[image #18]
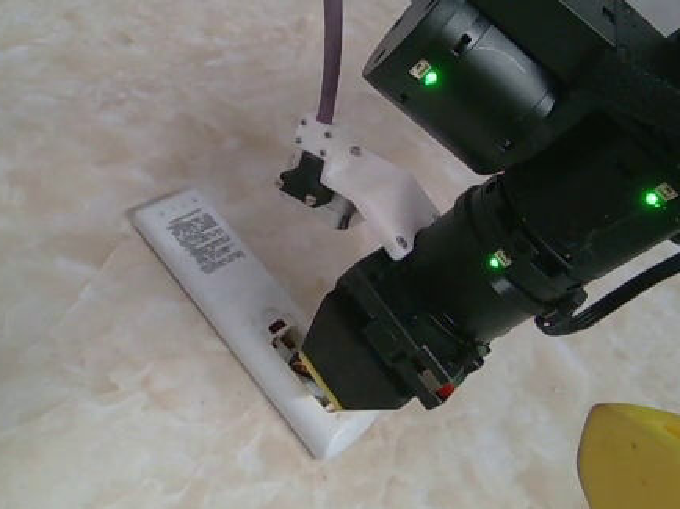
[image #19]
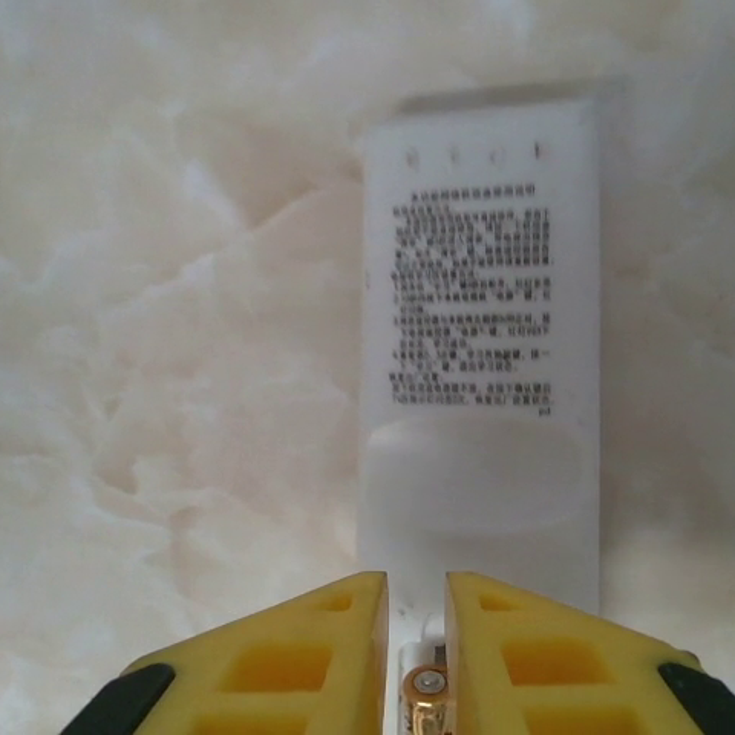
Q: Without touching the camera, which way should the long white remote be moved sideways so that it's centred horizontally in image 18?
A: Right
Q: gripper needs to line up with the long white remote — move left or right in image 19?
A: Right
